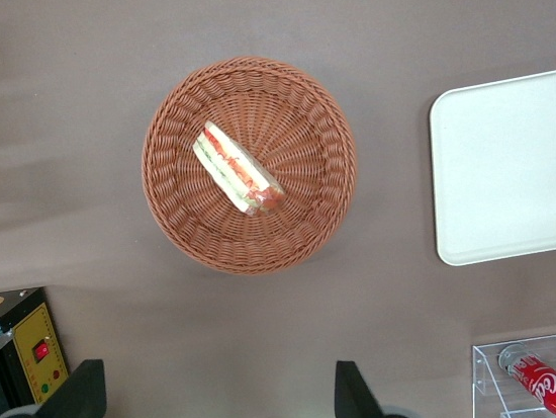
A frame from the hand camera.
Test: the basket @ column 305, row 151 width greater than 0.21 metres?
yes

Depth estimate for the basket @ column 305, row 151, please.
56.5 centimetres or so.

